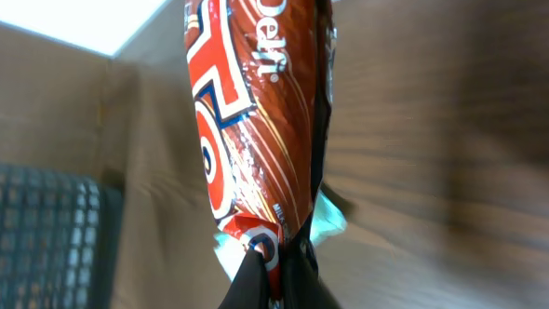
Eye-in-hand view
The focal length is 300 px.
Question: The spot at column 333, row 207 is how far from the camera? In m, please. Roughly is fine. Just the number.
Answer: 0.20

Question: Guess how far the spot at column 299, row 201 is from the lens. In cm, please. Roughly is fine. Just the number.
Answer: 8

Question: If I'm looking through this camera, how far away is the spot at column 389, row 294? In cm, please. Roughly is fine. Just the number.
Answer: 18

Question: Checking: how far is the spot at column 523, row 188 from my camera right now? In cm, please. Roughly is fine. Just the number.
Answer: 14

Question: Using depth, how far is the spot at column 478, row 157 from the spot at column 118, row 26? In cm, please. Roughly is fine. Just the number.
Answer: 76

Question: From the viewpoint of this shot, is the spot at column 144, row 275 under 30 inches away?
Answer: Yes

